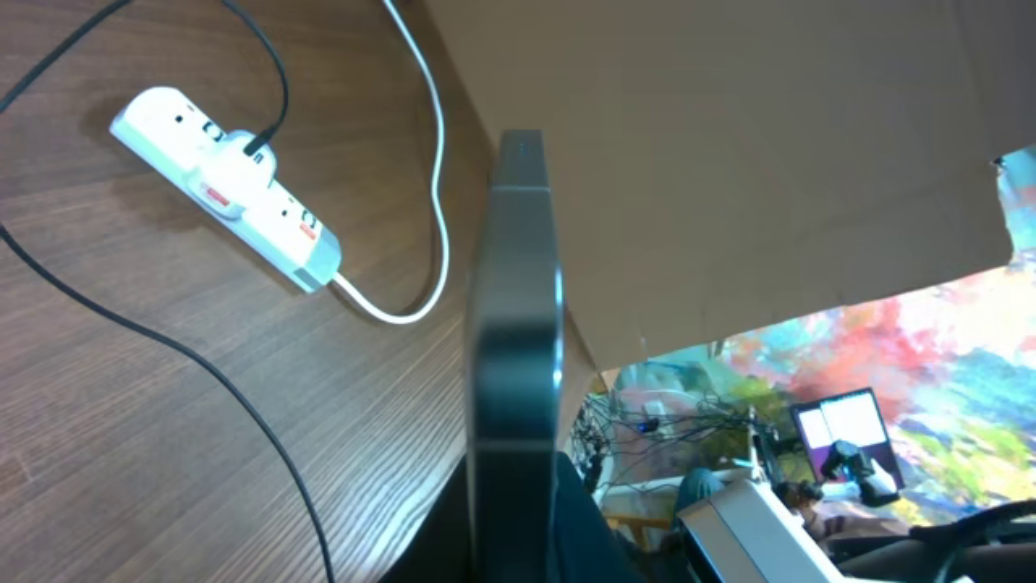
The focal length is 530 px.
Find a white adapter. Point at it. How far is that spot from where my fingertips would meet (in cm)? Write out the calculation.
Where the fingertips would meet: pixel (513, 479), depth ≈ 9.5 cm
White adapter: pixel (164, 128), depth ≈ 40.4 cm
Ahead = object depth − fingertip depth = 40.4 − 9.5 = 30.9 cm
Right of the fingertips ≈ -27.5 cm
Down from the fingertips ≈ -16.2 cm
Straight-line distance = √(ahead² + right² + down²) = √(30.9² + (-27.5)² + (-16.2)²) = 44.4 cm
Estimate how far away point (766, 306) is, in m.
0.86
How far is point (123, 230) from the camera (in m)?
0.38
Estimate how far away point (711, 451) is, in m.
2.47
